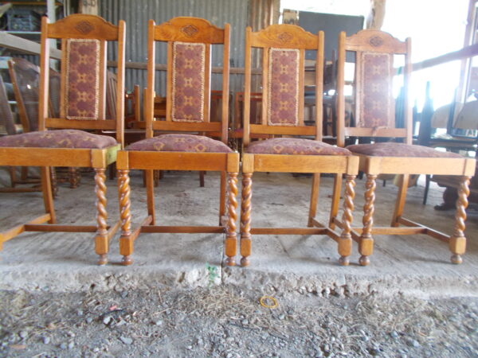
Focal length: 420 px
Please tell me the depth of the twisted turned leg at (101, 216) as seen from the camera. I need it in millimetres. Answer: 1579 mm.
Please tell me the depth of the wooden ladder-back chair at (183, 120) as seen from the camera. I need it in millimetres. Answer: 1892 mm.
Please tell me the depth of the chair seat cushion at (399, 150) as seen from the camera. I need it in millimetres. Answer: 1663 mm.
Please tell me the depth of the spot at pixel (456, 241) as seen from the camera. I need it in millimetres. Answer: 1710 mm.
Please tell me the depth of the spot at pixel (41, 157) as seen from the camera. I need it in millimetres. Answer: 1553 mm.
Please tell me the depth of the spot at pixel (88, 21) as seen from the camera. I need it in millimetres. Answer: 1837 mm.
